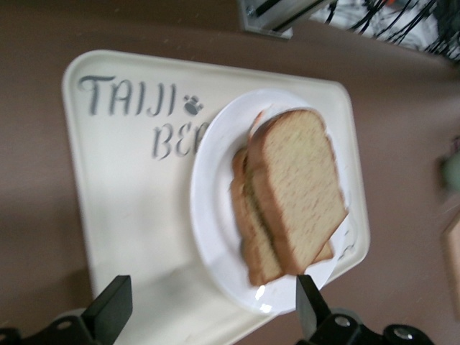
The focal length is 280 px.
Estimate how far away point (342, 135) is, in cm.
43.6
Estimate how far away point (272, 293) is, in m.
0.307
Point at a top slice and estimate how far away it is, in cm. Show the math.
Position in the image: (291, 158)
Endpoints: (281, 114), (313, 259)
Size in the image = √((313 - 281)² + (259 - 114)²) = 148 px
Actual size ≈ 14.7 cm
Depth = focal length · actual size / size in the image = 280 · 14.7 / 148 = 27.8 cm
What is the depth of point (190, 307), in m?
0.253
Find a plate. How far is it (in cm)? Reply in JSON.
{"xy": [216, 233], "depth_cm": 26.6}
